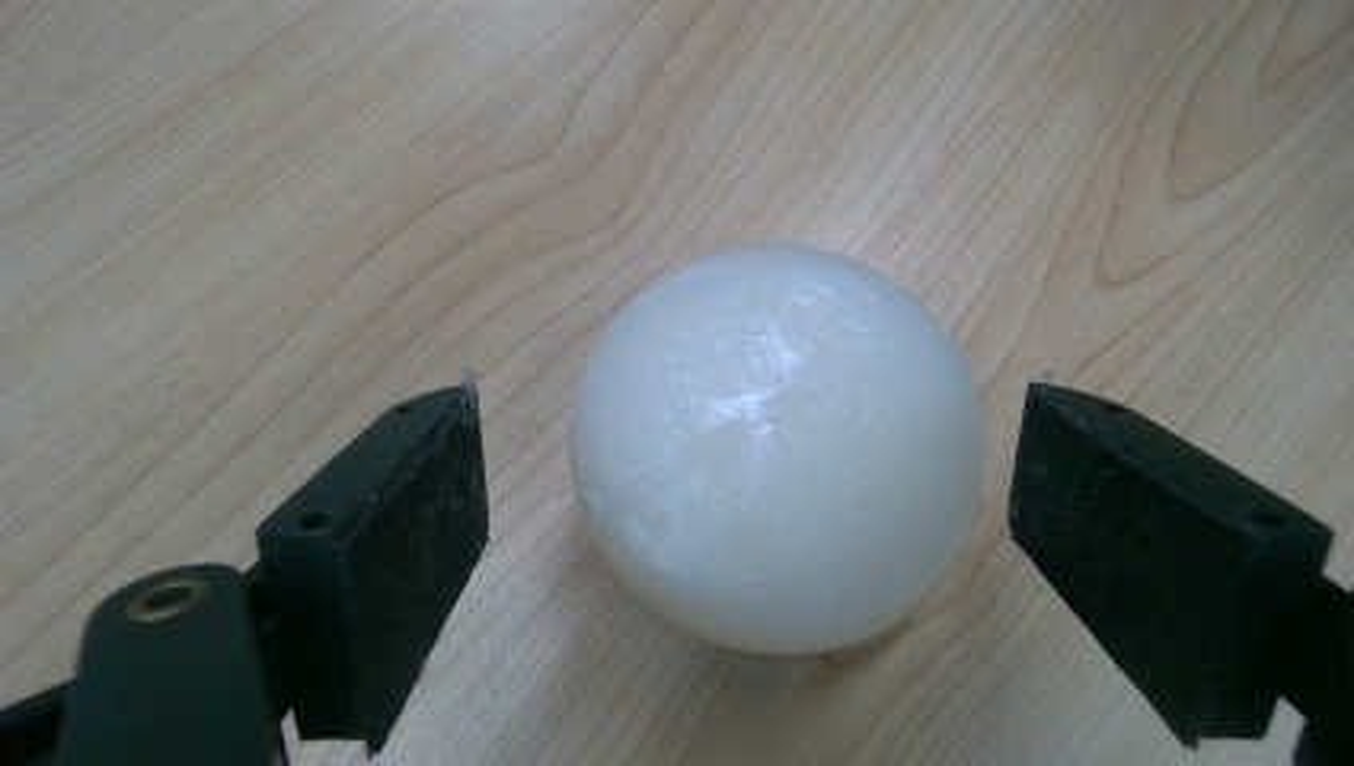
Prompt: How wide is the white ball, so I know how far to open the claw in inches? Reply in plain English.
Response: To fit around the white ball, the fingers should spread 2.5 inches.

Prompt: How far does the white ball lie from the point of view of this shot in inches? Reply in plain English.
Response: The range from the camera to the white ball is 4.0 inches.

